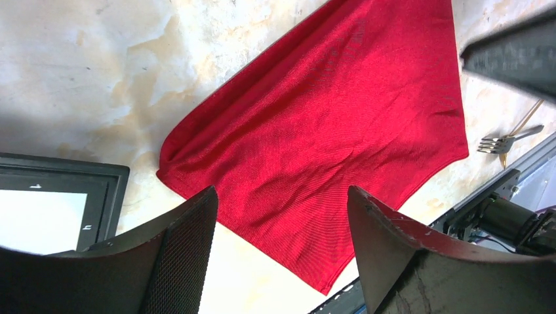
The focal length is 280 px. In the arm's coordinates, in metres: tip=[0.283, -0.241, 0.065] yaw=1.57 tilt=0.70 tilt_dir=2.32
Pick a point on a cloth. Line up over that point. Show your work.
Cloth: pixel (336, 116)
Where the gripper would land: (244, 161)
Offset right in the picture ≈ 0.078 m
Offset up in the picture ≈ 0.020 m
Picture right, in the arm's axes = (cos(yaw), sin(yaw)) = (cos(1.57), sin(1.57)) = (0.001, 1.000)
Picture up, in the arm's axes = (-sin(yaw), cos(yaw)) = (-1.000, 0.001)
Move = offset right × picture right + offset up × picture up = 0.078 × (0.001, 1.000) + 0.020 × (-1.000, 0.001) = (-0.020, 0.078) m
New position = tip + move = (0.283, -0.241) + (-0.020, 0.078) = (0.263, -0.163) m
Length of the move = √((-0.020)² + 0.078²) = 0.081 m
Lined up before moving (within 0.02 m)? 0.081 ≥ 0.02, so no
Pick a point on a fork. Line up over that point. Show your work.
Fork: pixel (495, 145)
Where the gripper would land: (244, 161)
Offset right in the picture ≈ 0.374 m
Offset up in the picture ≈ -0.063 m, ignoring height (the point only appears above the landing spot because of the viewpoint)
Picture right, in the arm's axes = (cos(yaw), sin(yaw)) = (cos(1.57), sin(1.57)) = (0.001, 1.000)
Picture up, in the arm's axes = (-sin(yaw), cos(yaw)) = (-1.000, 0.001)
Move = offset right × picture right + offset up × picture up = 0.374 × (0.001, 1.000) + (-0.063) × (-1.000, 0.001) = (0.063, 0.374) m
New position = tip + move = (0.283, -0.241) + (0.063, 0.374) = (0.346, 0.133) m
Length of the move = √(0.063² + 0.374²) = 0.379 m
Lined up before moving (within 0.02 m)? 0.379 ≥ 0.02, so no
